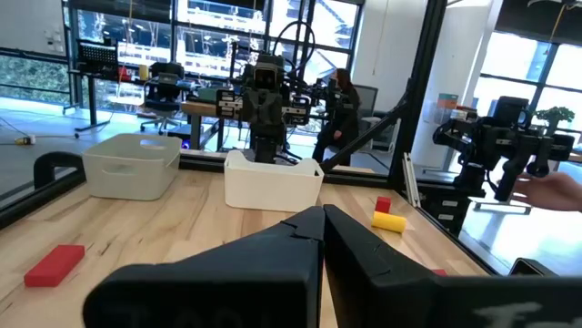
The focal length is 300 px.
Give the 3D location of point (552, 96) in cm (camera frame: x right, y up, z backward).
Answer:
(363.9, 99.6, -410.0)

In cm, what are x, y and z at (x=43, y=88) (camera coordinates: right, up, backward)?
(-359.8, 111.9, -417.4)

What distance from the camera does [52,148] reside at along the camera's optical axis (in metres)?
3.12

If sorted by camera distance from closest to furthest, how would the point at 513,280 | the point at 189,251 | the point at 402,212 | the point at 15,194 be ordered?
the point at 513,280 → the point at 189,251 → the point at 402,212 → the point at 15,194

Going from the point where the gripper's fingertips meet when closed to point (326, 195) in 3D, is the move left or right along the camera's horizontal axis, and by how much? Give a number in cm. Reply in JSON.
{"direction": "right", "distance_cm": 6.8}

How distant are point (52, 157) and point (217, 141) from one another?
256.4 cm

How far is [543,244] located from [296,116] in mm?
3156

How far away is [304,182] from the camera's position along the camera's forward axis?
0.58 metres

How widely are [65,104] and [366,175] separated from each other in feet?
16.35

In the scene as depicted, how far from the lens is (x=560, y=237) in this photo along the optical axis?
112.77 inches

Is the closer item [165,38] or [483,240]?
[483,240]

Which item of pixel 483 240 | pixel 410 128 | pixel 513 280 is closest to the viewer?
pixel 513 280

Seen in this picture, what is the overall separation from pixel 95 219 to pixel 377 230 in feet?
1.64

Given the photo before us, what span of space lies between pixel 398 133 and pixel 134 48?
14.498 ft

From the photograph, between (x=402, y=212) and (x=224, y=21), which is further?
(x=224, y=21)

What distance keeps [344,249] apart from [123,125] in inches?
188.06

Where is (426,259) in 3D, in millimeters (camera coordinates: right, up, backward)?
(224, -156, -497)

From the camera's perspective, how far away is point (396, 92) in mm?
4511

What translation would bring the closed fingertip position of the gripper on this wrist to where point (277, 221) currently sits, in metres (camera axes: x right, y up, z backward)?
(-0.041, -0.084, -0.444)

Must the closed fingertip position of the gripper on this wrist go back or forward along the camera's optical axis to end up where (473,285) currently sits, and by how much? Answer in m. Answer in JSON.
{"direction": "back", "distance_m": 0.075}

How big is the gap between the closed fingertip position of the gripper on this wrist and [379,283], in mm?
55

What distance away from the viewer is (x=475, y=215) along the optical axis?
10.244 feet

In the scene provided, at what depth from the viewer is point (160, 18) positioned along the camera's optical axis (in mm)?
4027

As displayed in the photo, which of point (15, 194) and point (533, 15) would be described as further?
point (533, 15)

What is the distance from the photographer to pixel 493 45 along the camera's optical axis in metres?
3.93

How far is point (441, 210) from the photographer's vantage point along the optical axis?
2.811 ft

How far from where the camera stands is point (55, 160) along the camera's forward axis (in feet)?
1.95
